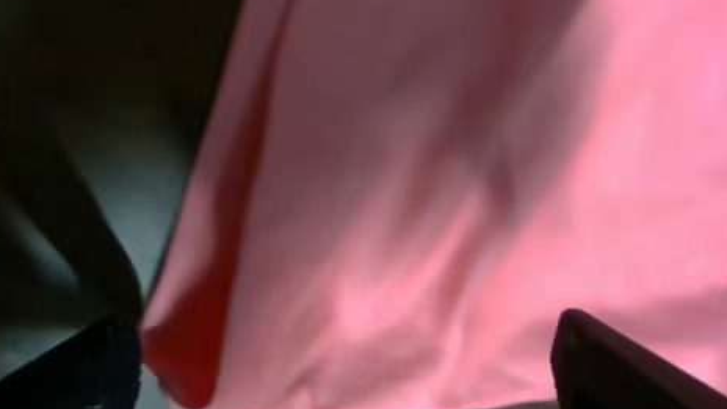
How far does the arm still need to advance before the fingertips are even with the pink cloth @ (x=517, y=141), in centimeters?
3.6 cm
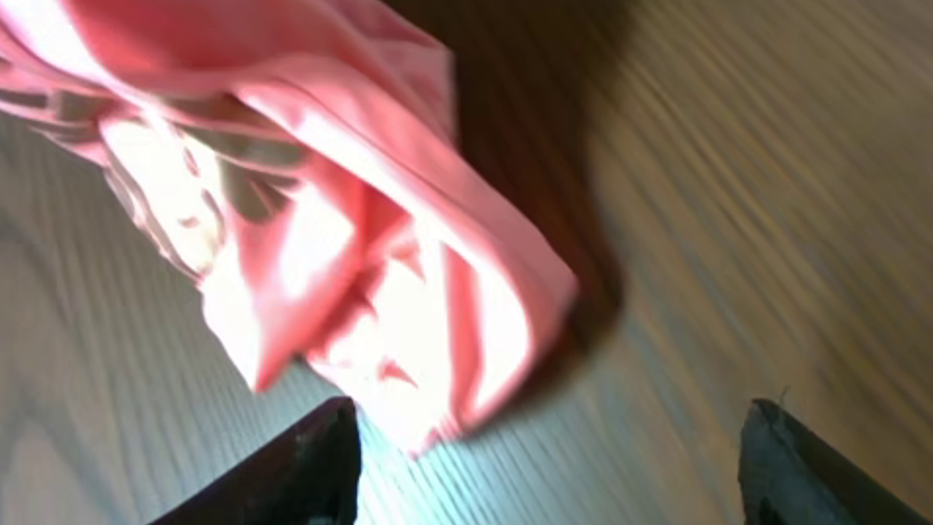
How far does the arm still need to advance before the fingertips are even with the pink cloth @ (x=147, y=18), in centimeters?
8.5 cm
